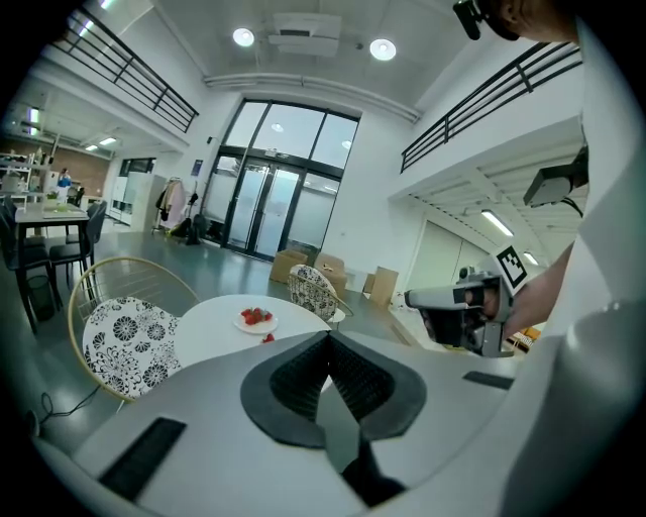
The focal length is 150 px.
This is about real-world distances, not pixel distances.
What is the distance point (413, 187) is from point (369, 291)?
2.540 m

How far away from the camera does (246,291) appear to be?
214.2 centimetres

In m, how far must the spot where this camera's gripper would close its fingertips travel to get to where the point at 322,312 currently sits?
0.833

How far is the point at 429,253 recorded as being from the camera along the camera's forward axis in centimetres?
367.9

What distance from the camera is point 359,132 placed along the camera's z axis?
127.58 inches

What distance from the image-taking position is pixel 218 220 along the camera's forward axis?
357.4cm

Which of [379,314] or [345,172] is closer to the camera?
[379,314]

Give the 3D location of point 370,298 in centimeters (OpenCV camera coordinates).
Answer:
(112.0, 101.8, 356.5)

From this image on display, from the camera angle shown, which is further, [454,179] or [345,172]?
[345,172]

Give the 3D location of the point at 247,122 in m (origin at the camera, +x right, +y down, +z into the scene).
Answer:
(-2.199, -3.829, 3.230)

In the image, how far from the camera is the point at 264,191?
140.52 inches

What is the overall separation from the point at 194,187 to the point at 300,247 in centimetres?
316.0

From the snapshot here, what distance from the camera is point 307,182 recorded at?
11.754ft

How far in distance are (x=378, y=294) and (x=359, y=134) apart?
408.6 centimetres

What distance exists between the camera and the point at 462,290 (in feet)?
0.496

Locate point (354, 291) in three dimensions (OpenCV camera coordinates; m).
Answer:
(0.724, 0.842, 3.614)

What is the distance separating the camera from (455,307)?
15.2 cm

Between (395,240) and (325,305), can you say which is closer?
(325,305)

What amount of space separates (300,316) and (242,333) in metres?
0.246

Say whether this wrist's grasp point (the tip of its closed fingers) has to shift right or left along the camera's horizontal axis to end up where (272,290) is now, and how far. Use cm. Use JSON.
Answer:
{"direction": "left", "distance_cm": 87.8}

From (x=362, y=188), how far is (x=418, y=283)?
2.900 m

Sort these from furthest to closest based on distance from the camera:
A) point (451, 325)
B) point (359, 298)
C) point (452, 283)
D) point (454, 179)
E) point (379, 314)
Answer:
point (452, 283) > point (359, 298) > point (379, 314) > point (454, 179) > point (451, 325)

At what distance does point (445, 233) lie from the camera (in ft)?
11.951

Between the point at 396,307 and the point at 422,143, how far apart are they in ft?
12.382

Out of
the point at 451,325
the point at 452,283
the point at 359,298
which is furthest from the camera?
the point at 452,283

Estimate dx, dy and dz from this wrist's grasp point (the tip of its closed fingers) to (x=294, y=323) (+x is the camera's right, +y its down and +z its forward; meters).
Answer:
(-0.120, 0.191, 0.414)

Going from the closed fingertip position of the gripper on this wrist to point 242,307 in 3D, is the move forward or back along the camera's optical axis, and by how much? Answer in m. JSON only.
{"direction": "forward", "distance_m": 0.403}
